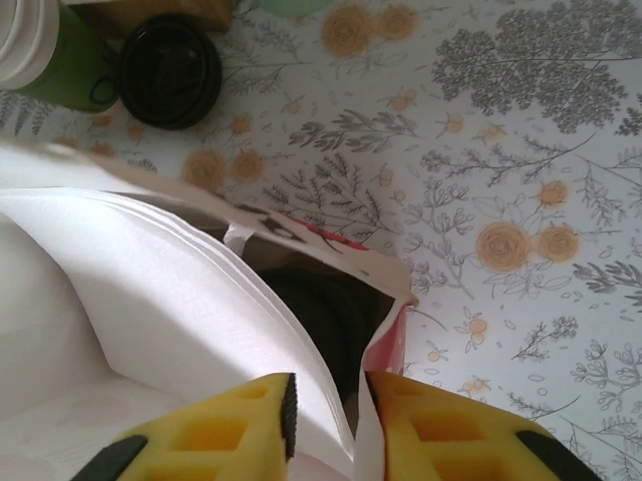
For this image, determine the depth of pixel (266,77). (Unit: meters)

Pixel (266,77) sits about 0.341 m away.

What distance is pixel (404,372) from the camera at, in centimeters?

Roughly 32.0 cm from the viewpoint.

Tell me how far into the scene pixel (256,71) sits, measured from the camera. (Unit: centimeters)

Estimated at 34.3 cm.

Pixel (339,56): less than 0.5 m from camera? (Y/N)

Y

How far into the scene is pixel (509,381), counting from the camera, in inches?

12.1 in or so.

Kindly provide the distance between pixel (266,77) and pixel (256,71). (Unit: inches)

My estimate is 0.4 in.

